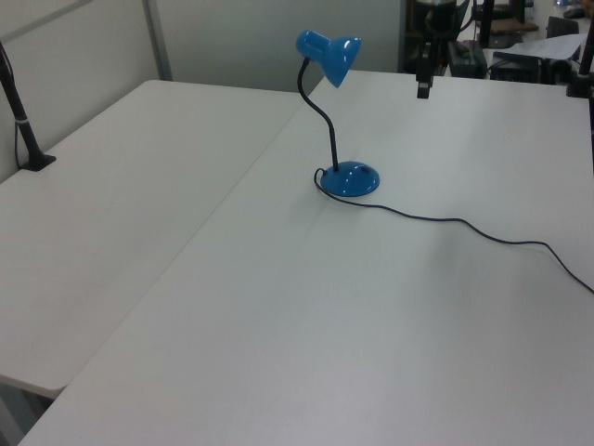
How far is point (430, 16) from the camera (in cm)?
96.2
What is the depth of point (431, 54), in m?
1.005
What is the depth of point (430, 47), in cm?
99.3
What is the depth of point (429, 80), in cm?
101.8
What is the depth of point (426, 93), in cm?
105.6
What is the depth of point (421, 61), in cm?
98.8
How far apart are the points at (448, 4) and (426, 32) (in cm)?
5.8
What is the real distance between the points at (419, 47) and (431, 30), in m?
0.048
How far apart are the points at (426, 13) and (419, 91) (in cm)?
14.6
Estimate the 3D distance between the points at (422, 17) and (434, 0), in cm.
3.7
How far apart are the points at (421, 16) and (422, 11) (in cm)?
0.8
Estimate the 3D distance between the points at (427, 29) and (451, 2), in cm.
6.3
